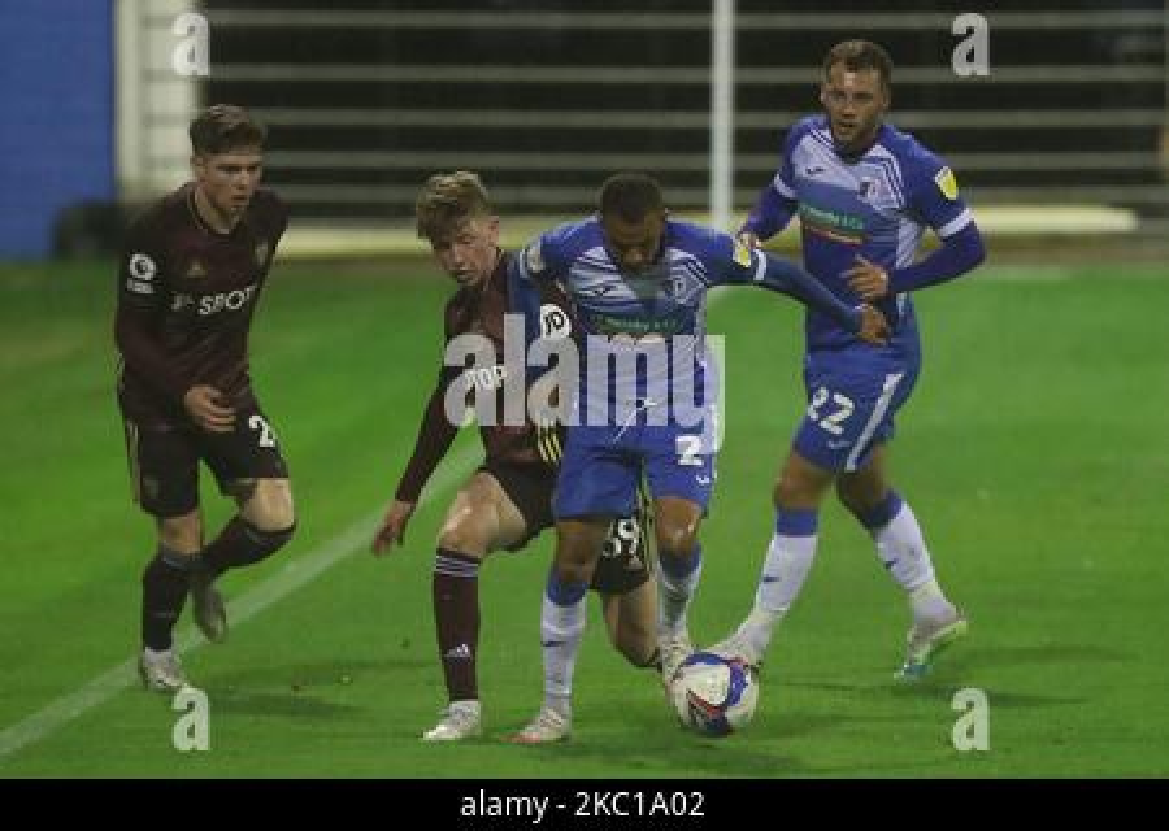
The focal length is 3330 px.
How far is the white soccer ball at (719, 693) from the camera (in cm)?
1135.2
